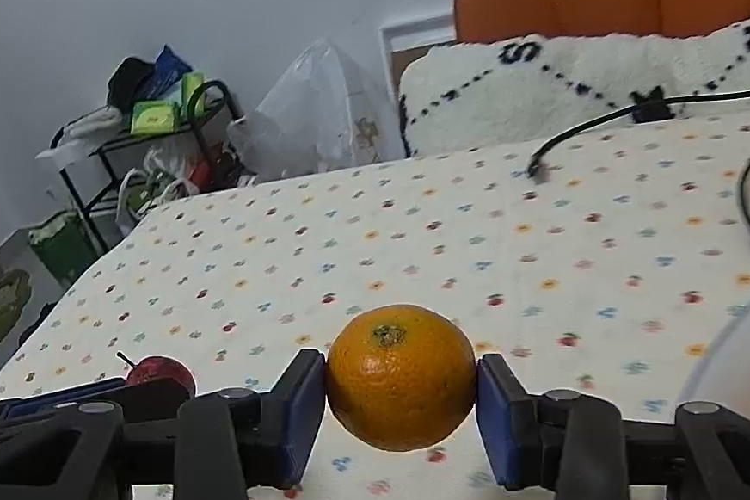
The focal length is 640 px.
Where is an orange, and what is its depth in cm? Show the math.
Pixel: (402, 372)
Endpoints: (328, 377), (475, 377)
Apparent size = 475 - 328 = 147 px
Actual size: about 3.0 cm
Distance = focal length * actual size / apparent size = 640 * 3.0 / 147 = 13.1 cm
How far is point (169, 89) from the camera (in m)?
1.742
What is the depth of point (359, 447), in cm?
23.3
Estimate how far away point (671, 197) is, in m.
0.308
